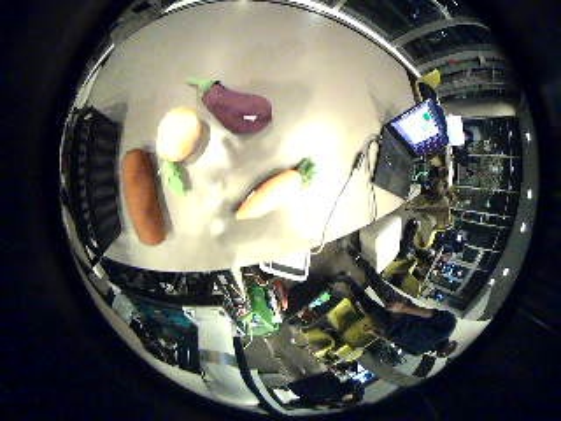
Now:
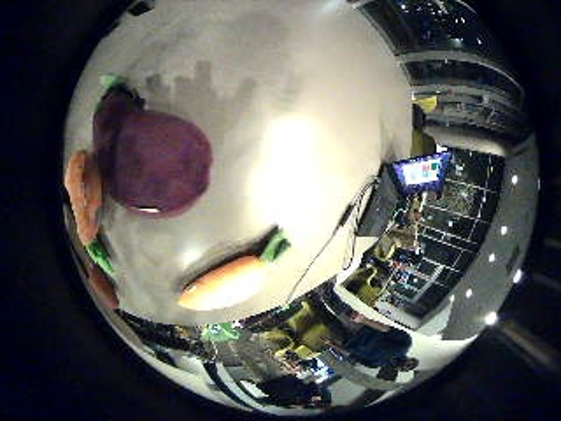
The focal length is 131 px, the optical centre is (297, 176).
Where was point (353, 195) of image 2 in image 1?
[360, 145]
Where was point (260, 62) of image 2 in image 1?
[282, 74]
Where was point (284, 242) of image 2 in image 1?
[312, 163]
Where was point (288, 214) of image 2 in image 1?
[312, 151]
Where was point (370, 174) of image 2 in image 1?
[373, 132]
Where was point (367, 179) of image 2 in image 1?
[370, 136]
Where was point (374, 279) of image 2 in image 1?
[416, 270]
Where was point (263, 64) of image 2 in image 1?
[284, 74]
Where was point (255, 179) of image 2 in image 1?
[290, 128]
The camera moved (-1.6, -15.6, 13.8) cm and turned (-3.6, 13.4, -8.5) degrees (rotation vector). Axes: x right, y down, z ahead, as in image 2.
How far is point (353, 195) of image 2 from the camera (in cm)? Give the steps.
Same point in image 1: (360, 145)
Lens distortion: small
Corrected for the turn = (360, 145) rotated by (3.6, -13.4, 8.5) degrees = (330, 146)
Shift in y = 146 - 195 = -49 px
Pixels from centre = 146 - 176 = -30 px
Depth = (focal length * move down - pixels from centre * move ahead) / shift = (131 * (-15.6) - (-30) * 13.8) / (-49) = (-2043.6 - (-414)) / (-49) = -1629.6 / (-49) = 33.3 cm
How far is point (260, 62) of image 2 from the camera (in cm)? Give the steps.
Same point in image 1: (282, 74)
Lens distortion: too large to triangulate
Estimated depth ≈ 13.8 cm
